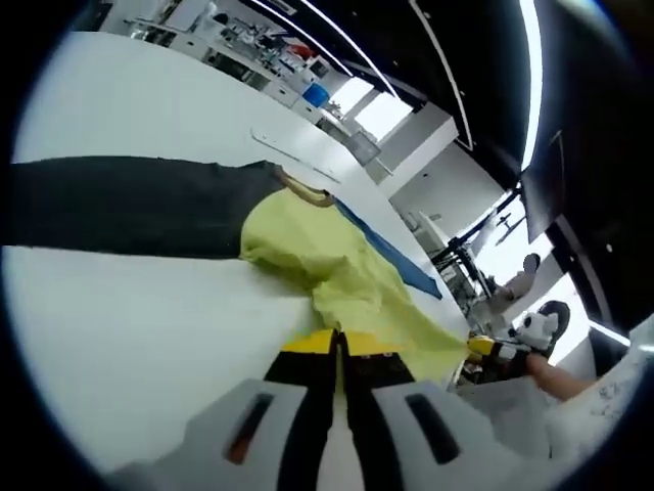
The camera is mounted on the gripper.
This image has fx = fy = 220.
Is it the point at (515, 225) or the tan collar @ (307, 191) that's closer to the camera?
That's the tan collar @ (307, 191).
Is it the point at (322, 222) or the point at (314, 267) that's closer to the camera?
That's the point at (314, 267).
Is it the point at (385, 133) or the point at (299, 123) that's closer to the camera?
That's the point at (299, 123).
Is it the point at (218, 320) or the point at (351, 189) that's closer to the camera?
That's the point at (218, 320).
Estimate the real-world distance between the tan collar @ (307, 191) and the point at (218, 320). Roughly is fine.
Just about 29 cm.
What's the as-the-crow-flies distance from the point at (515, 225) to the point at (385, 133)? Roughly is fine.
That's roughly 456 cm.
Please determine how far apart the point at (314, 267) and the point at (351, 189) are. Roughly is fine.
Roughly 46 cm.
